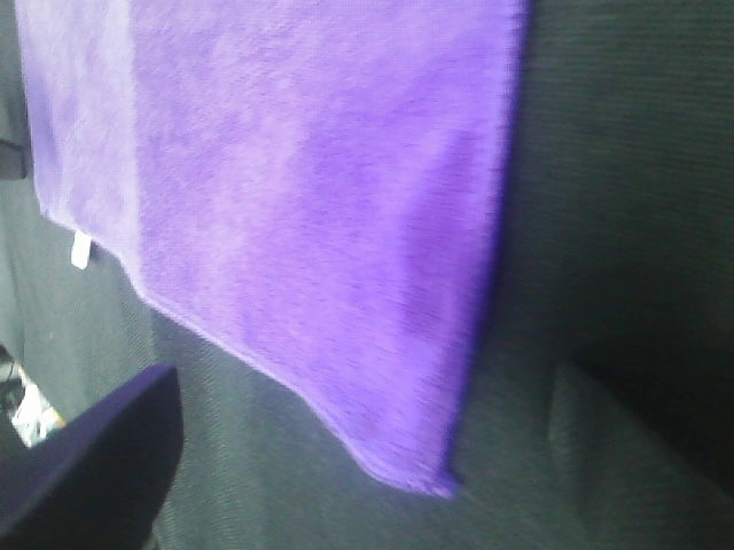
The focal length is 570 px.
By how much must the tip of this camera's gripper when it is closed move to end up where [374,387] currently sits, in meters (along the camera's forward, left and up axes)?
(0.037, -0.002, -0.005)

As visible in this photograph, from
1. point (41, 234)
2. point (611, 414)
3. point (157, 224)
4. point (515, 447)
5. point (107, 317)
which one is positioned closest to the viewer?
point (611, 414)

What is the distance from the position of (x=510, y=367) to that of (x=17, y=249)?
1.197ft

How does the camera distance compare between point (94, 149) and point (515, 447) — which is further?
point (94, 149)

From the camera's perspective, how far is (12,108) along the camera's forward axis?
333 millimetres

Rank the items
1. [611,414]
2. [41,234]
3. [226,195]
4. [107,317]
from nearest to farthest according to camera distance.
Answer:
[611,414] < [226,195] < [107,317] < [41,234]

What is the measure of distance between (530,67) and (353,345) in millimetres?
87

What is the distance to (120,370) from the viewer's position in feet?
0.953

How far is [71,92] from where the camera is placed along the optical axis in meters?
0.252

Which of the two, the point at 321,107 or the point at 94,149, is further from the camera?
the point at 94,149

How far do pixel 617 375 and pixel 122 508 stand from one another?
0.090 meters

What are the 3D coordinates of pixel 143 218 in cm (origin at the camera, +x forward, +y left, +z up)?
(22.6, 8.8, 1.5)

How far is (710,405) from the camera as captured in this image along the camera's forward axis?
0.332 ft

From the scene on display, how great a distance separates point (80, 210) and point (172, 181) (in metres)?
0.102

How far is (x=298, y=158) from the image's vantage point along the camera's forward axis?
0.155 metres

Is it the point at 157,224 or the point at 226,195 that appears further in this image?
the point at 157,224

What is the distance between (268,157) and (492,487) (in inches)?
4.14

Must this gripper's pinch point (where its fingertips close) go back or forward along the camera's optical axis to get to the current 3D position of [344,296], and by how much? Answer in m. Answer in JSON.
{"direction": "forward", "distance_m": 0.036}

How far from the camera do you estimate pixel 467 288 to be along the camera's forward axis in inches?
5.07

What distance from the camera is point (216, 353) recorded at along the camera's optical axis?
213 millimetres

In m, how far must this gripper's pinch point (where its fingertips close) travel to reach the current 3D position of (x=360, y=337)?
0.037

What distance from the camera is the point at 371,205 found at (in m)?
0.142

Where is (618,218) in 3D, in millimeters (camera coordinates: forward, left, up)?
(103, -45, 7)

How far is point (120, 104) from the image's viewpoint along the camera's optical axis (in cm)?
21.9

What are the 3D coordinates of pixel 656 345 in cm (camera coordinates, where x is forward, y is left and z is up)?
(10.5, -5.2, -1.6)

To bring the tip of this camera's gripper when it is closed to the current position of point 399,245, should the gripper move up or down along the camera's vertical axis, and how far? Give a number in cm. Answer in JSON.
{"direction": "up", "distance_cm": 3.4}

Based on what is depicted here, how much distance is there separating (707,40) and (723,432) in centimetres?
6.6
